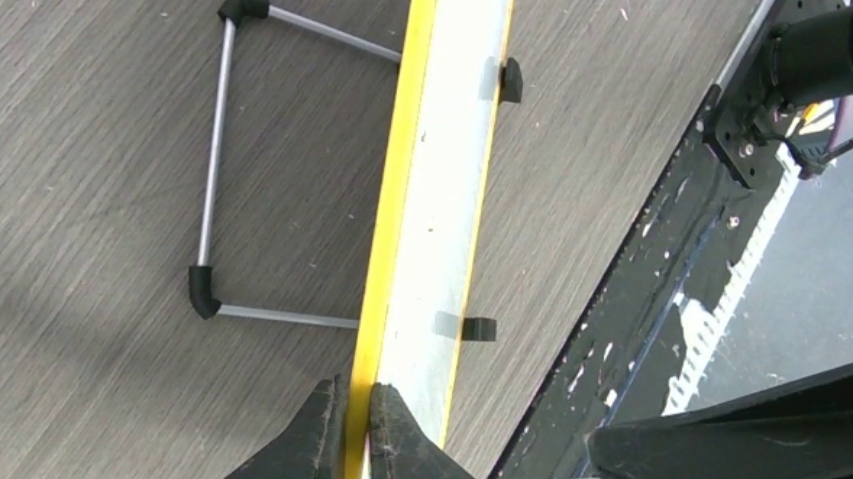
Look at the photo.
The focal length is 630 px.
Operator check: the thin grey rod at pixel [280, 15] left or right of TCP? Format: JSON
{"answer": "left"}
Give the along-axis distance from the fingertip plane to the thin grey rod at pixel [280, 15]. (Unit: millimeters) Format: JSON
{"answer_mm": 235}
